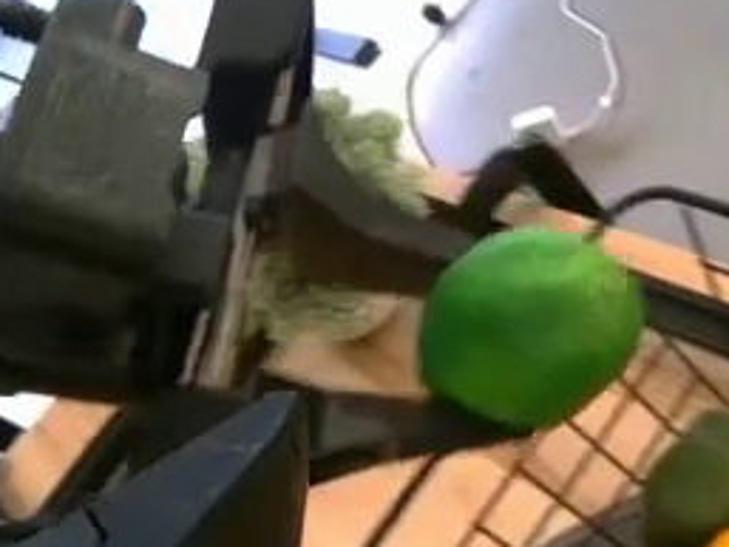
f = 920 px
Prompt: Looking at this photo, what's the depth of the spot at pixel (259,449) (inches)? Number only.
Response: 3.5

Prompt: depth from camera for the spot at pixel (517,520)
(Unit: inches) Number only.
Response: 17.0

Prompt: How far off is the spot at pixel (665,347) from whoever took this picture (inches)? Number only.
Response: 17.1

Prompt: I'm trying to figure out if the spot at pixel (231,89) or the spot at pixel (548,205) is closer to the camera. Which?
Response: spot at pixel (231,89)

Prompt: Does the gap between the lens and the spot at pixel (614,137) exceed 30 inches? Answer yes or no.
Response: Yes

